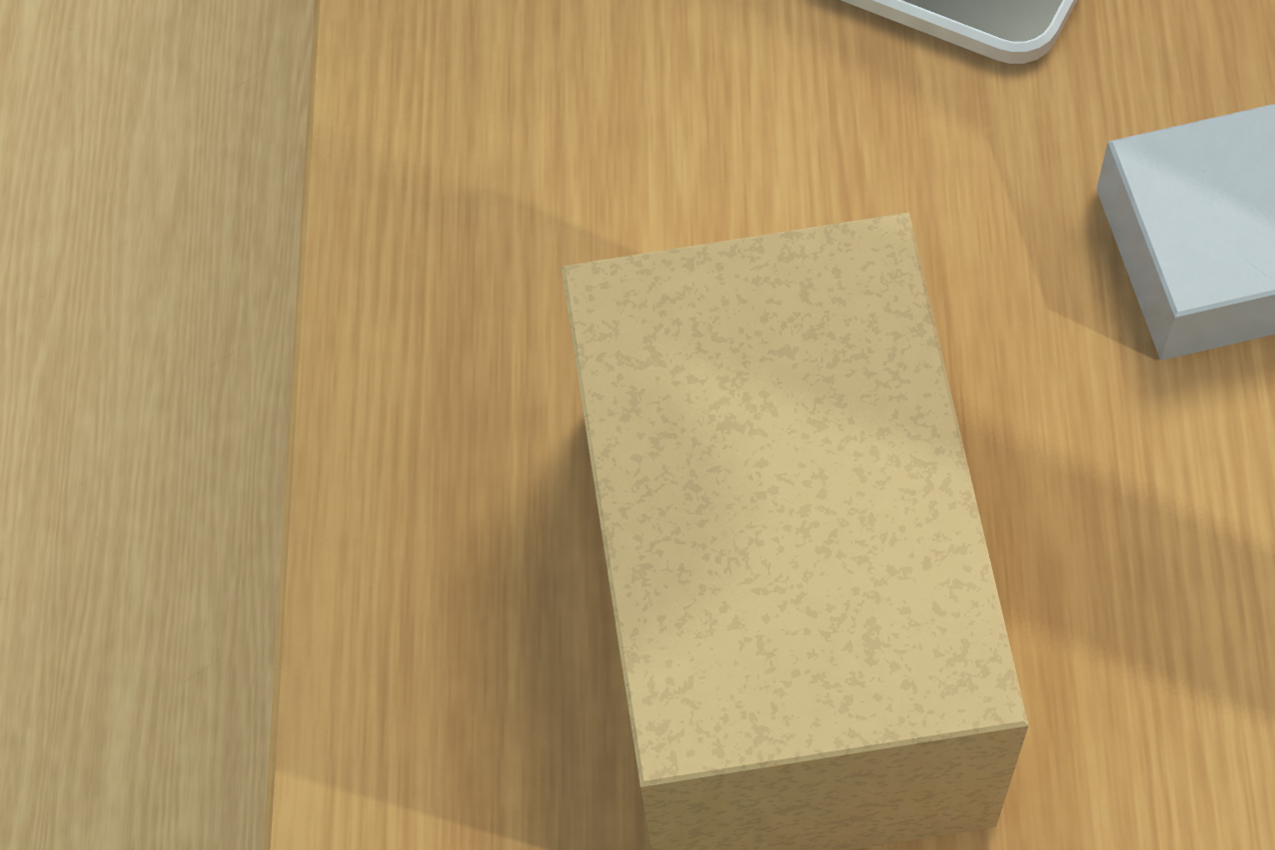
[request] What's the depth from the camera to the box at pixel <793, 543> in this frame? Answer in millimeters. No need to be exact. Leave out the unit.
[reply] 434
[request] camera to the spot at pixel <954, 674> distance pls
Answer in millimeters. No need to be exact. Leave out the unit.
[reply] 421
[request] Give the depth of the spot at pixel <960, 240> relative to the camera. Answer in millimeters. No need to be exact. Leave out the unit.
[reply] 539
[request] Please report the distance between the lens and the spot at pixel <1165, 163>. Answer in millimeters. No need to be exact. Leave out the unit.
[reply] 519
